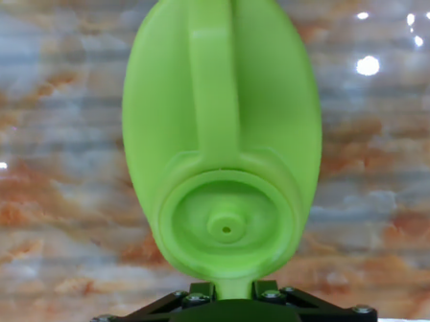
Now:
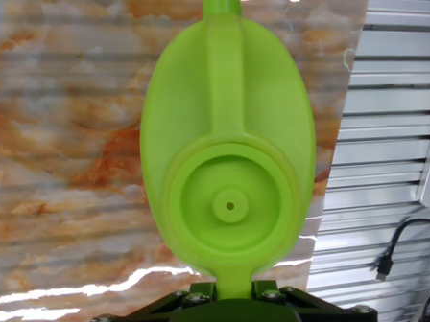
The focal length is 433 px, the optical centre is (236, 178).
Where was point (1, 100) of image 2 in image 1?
[40, 155]
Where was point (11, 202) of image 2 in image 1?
[53, 278]
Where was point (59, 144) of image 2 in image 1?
[107, 209]
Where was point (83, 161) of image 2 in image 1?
[134, 231]
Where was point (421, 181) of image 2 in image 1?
out of view
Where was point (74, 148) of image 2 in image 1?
[124, 214]
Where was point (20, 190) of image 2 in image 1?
[64, 263]
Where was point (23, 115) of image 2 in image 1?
[65, 173]
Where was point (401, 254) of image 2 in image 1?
out of view
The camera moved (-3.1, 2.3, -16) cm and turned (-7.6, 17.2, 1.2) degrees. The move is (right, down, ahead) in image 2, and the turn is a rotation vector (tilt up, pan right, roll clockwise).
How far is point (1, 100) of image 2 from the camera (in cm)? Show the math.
In image 1: (40, 155)
Lens distortion: small
Corrected for the turn = (40, 155) rotated by (7.6, -17.2, -1.2) degrees = (-155, 91)
Shift in x = -155 − 1 = -156 px
Pixels from centre = -155 − 236 = -391 px
Depth = (focal length × move right − pixels from centre × move ahead) ÷ shift = (433 × (-3.1) − (-391) × (-16)) ÷ (-156) = (-1342.3 − 6256) ÷ (-156) = -7598.3 ÷ (-156) = 48.7 cm
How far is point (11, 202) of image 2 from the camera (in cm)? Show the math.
In image 1: (53, 278)
Lens distortion: small
Corrected for the turn = (53, 278) rotated by (7.6, -17.2, -1.2) degrees = (-119, 238)
Shift in x = -119 − 11 = -130 px
Pixels from centre = -119 − 236 = -355 px
Depth = (focal length × move right − pixels from centre × move ahead) ÷ shift = (433 × (-3.1) − (-355) × (-16)) ÷ (-130) = (-1342.3 − 5680) ÷ (-130) = -7022.3 ÷ (-130) = 54.0 cm
